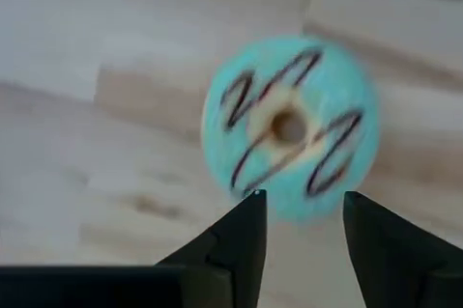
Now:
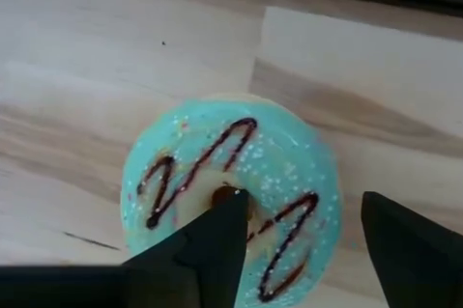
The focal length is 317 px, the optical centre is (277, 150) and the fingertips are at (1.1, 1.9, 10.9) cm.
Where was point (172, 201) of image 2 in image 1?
[247, 109]
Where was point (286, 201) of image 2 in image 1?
[338, 114]
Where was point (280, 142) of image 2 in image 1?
[339, 69]
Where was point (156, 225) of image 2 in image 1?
[231, 129]
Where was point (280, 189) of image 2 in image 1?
[335, 105]
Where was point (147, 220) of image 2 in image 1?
[225, 125]
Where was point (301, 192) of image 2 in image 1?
[350, 109]
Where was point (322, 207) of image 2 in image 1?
[364, 123]
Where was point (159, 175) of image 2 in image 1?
[240, 88]
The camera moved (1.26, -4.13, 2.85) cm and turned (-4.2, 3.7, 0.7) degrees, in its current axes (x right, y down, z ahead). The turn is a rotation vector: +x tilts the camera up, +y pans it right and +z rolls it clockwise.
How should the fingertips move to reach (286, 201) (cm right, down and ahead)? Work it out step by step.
In image 1: (338, 114)
Lens distortion: small
Without the rotation = (338, 114) rotated by (4.2, -3.7, -0.7) degrees = (317, 90)
Shift in y = 90 - 201 = -111 px
Pixels from centre = 90 - 150 = -60 px
Depth = (focal length · move down - pixels from centre · move ahead) / shift = (317 · (-4.13) - (-60) · 2.85) / (-111) = (-1309.21 - (-171)) / (-111) = -1138.21 / (-111) = 10.3 cm
Right of the camera = (x - centre x) · depth / focal length = (286 - 277) · 10.3 / 317 = 0.3 cm
Down from the camera = (y - centre y) · depth / focal length = (201 - 150) · 10.3 / 317 = 1.7 cm
From the fingertips = (right, down, depth) - fingertips = (0.3, 1.7, 10.3) - (1.1, 1.9, 10.9) = (-0.8, -0.2, -0.6) cm
Between the fingers? yes
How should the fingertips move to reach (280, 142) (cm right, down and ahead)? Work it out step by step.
In image 1: (339, 69)
Lens distortion: small
Without the rotation = (339, 69) rotated by (4.2, -3.7, -0.7) degrees = (318, 44)
Shift in y = 44 - 142 = -98 px
Pixels from centre = 44 - 150 = -106 px
Depth = (focal length · move down - pixels from centre · move ahead) / shift = (317 · (-4.13) - (-106) · 2.85) / (-98) = (-1309.21 - (-302.1)) / (-98) = -1007.11 / (-98) = 10.3 cm
Right of the camera = (x - centre x) · depth / focal length = (280 - 277) · 10.3 / 317 = 0.1 cm
Down from the camera = (y - centre y) · depth / focal length = (142 - 150) · 10.3 / 317 = -0.3 cm
From the fingertips = (right, down, depth) - fingertips = (0.1, -0.3, 10.3) - (1.1, 1.9, 10.9) = (-1.0, -2.2, -0.6) cm
Between the fingers? no
